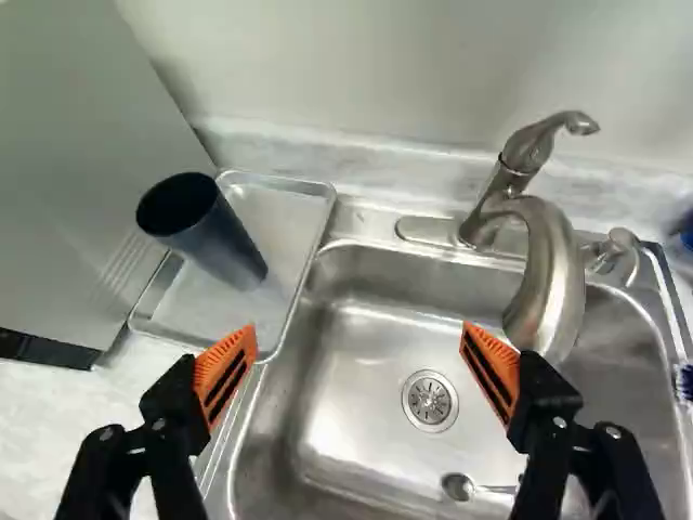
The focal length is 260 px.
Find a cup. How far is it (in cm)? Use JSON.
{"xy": [229, 243], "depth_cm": 30.5}
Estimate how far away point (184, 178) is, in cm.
29.2
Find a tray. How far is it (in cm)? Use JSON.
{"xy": [284, 217], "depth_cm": 46.8}
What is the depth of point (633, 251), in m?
0.338
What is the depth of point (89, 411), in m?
0.333
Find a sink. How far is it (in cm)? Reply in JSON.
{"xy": [347, 434], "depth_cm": 49.4}
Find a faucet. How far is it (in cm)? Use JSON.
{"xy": [552, 287], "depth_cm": 18.5}
